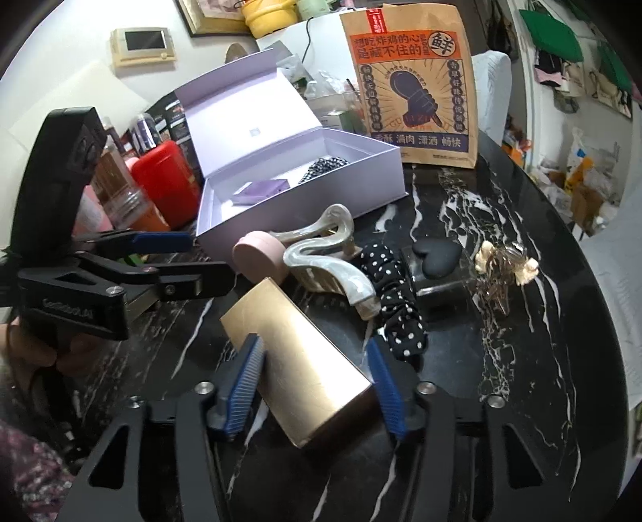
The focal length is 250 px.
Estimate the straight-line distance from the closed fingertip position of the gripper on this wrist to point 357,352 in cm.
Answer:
3.5

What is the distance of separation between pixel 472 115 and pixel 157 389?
1.471 ft

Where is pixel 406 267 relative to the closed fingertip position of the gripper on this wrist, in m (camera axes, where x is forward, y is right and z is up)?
(0.021, 0.056, 0.041)

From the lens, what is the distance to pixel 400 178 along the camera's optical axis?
0.794 feet

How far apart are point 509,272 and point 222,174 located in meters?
0.408

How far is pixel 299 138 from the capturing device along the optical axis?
0.379 metres

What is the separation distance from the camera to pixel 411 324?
0.129 metres

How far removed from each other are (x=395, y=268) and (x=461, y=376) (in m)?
0.081

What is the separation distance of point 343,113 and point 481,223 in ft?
1.124

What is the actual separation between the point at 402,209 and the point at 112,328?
0.256 m

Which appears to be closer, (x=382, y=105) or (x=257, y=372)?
(x=257, y=372)

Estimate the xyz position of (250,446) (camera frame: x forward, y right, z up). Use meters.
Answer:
(0.122, -0.041, -0.106)

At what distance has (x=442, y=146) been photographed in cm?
26.3

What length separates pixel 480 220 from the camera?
0.647ft

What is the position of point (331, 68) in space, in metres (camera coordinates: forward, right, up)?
(0.769, 0.063, 0.862)

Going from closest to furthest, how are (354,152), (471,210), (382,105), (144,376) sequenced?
(144,376), (471,210), (382,105), (354,152)

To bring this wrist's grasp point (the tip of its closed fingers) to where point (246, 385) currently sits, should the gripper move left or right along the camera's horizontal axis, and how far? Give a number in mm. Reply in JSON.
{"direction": "left", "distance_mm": 29}

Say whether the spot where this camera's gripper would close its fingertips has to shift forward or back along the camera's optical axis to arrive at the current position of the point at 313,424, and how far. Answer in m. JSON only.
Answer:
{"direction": "back", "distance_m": 0.040}

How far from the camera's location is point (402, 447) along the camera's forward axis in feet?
0.329

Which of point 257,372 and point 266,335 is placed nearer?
point 257,372

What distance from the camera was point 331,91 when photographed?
44.3 centimetres

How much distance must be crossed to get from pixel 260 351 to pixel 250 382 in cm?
2.1

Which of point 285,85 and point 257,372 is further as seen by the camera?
point 285,85

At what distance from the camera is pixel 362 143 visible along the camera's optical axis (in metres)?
0.286

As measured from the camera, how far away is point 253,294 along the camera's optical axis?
0.148m

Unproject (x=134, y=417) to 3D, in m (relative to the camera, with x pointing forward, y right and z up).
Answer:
(0.054, -0.059, -0.046)

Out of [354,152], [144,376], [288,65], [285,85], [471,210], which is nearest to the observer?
[144,376]
